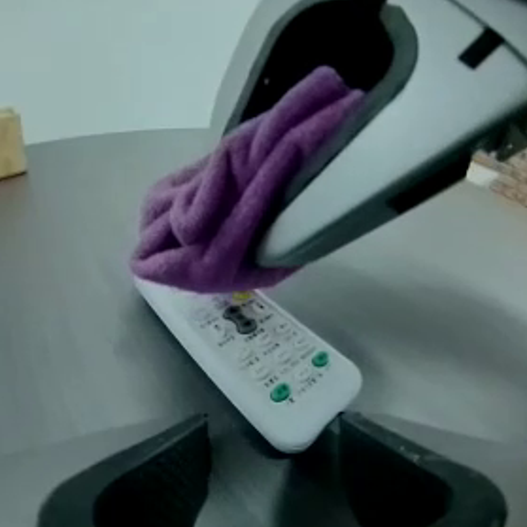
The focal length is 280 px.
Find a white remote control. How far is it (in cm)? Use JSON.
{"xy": [276, 373], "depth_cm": 11.1}
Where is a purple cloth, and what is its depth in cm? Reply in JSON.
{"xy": [201, 218], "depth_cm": 10.4}
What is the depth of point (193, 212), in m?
0.104
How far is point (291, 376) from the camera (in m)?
0.110
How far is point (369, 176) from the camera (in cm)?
8.7
